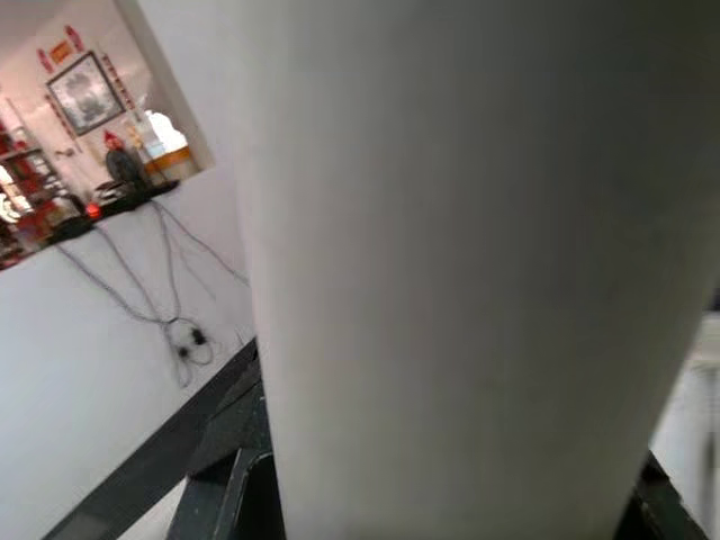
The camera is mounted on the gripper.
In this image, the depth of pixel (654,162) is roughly 3.9 centimetres.
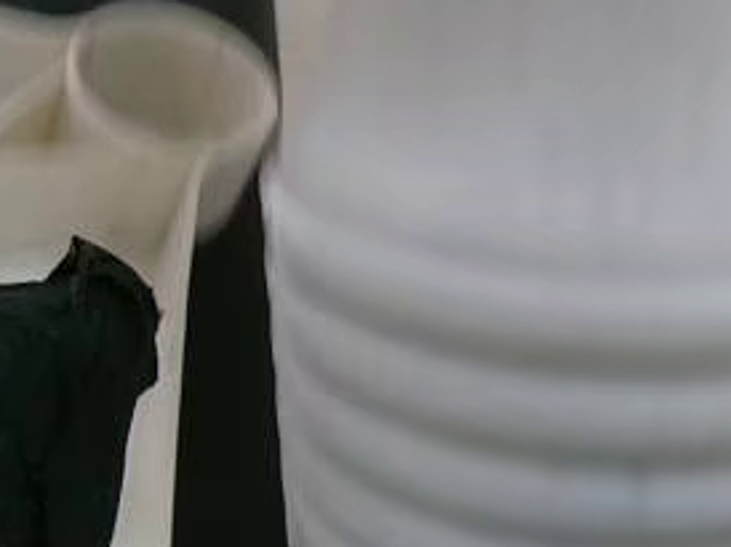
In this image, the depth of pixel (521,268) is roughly 5.6 centimetres.
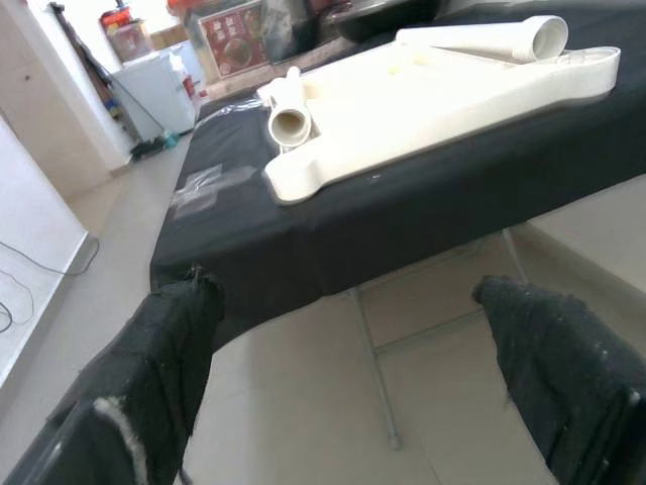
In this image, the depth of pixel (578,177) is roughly 41.4 centimetres.
